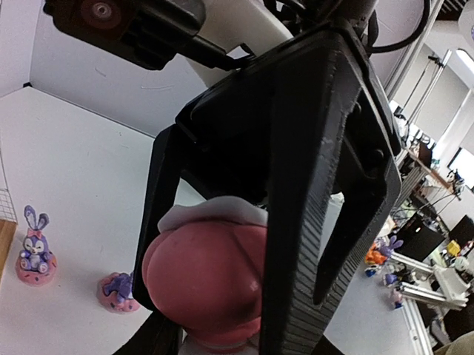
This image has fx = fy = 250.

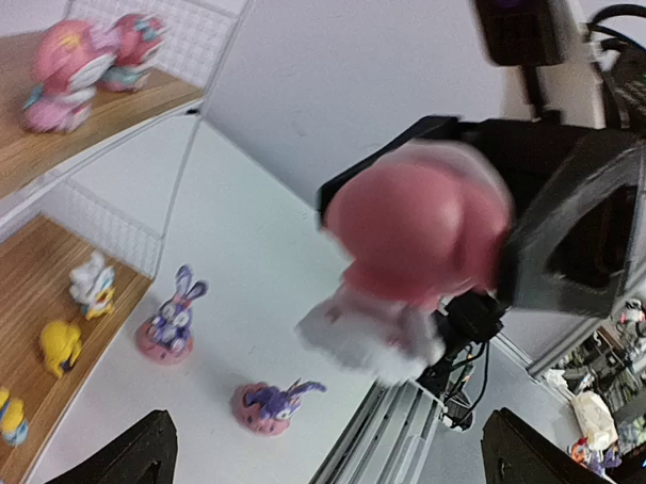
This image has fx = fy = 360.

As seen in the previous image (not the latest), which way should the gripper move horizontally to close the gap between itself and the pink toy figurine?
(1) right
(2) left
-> 2
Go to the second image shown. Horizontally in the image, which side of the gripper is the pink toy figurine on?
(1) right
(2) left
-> 1
